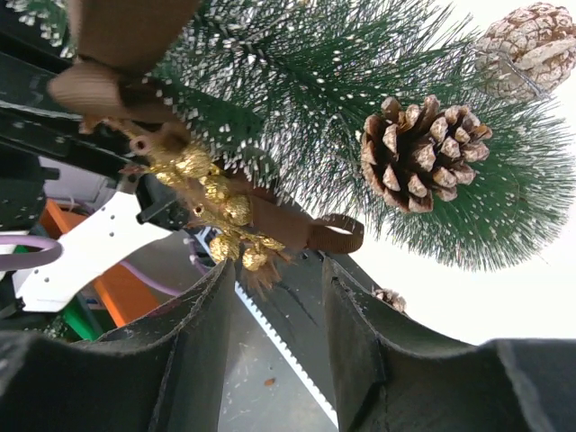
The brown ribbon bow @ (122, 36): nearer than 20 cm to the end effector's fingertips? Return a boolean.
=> True
